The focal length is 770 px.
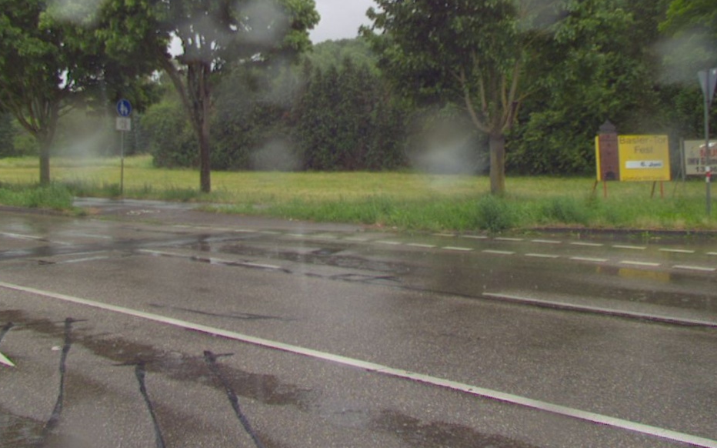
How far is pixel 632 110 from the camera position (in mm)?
44144

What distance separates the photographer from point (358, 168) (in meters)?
57.3

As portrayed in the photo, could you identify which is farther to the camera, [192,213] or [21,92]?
[21,92]

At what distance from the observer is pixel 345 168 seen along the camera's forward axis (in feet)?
194

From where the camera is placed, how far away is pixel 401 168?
54.3 m

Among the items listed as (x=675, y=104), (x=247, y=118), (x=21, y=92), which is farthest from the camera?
(x=247, y=118)

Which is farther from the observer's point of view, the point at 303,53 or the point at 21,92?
the point at 21,92

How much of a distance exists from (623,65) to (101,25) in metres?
33.0

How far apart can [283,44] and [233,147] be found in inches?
1759

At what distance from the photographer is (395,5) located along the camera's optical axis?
2112 centimetres

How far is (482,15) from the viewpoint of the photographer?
797 inches

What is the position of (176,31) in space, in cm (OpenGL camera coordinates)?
(-532, 546, -2173)

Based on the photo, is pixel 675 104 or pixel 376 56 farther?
pixel 675 104

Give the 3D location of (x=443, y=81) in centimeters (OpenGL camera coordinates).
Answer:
(234, 385, -2138)

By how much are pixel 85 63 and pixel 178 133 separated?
46.1 m

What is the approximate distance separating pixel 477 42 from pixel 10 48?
16.6 m

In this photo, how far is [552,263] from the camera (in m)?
15.8

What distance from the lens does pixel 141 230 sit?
16.5m

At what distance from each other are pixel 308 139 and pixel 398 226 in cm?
4442

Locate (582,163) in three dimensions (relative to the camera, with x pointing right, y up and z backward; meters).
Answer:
(12.41, 3.37, -44.48)

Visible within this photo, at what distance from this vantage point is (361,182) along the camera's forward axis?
155ft

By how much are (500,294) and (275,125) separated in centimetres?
4478

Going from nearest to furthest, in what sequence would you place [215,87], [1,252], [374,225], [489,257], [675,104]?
[1,252] → [489,257] → [374,225] → [215,87] → [675,104]
